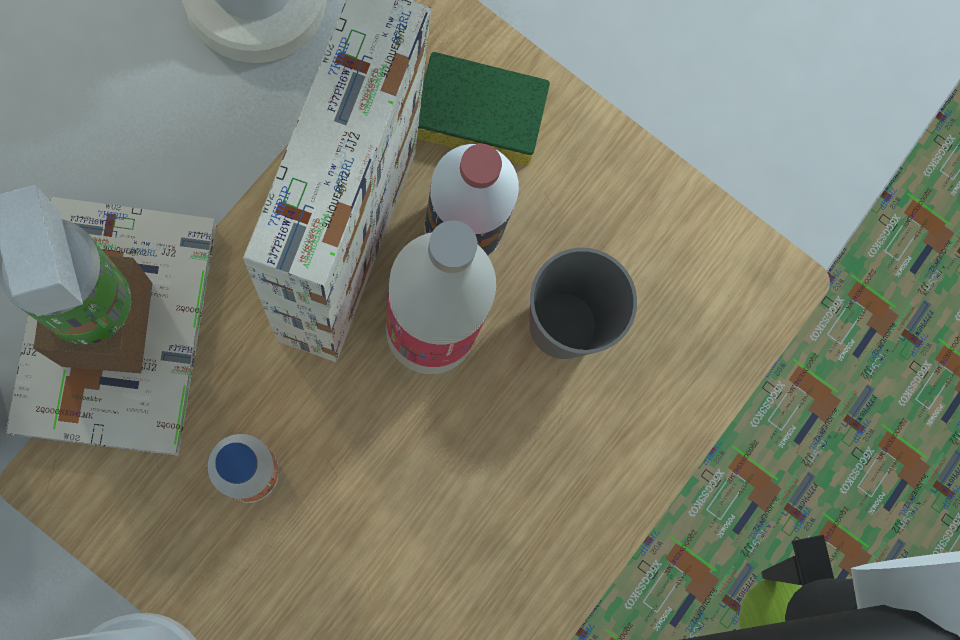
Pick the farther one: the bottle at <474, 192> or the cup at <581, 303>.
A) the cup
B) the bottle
A)
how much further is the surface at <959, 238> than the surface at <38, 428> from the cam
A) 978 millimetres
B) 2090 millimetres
A)
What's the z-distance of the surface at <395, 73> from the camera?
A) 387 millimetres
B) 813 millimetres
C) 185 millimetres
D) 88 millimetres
B)
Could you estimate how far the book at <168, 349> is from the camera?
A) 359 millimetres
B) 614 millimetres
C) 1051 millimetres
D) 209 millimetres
C)
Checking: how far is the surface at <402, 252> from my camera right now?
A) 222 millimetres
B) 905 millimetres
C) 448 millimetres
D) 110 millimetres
B)
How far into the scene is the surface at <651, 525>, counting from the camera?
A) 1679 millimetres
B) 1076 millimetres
B)
